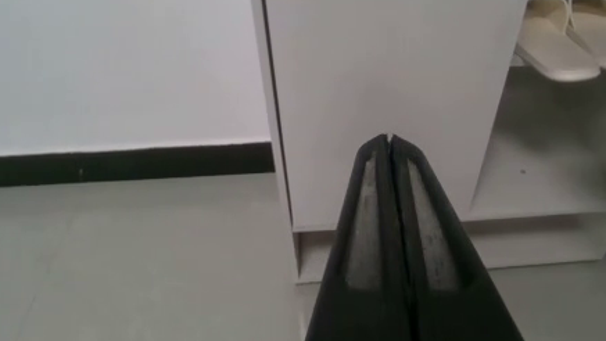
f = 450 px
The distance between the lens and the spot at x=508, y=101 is 779 mm.
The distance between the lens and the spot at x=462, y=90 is 466 mm.
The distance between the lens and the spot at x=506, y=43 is 429 mm.
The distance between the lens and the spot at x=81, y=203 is 879 mm.
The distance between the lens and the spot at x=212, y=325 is 692 mm.
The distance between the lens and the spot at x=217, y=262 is 767 mm.
